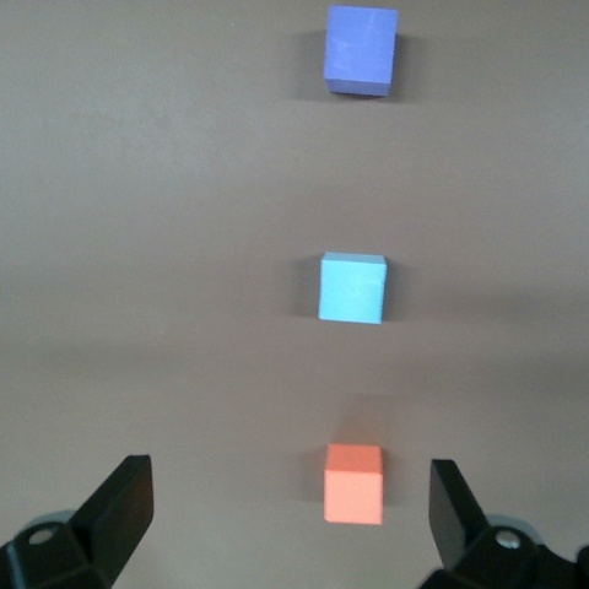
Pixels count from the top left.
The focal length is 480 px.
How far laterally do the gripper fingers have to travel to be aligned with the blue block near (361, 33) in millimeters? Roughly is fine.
Right 44mm
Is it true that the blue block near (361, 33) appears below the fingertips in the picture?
No
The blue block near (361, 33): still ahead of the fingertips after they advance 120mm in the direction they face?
Yes
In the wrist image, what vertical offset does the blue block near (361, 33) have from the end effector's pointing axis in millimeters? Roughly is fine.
Up 260mm
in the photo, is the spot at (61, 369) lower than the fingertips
No
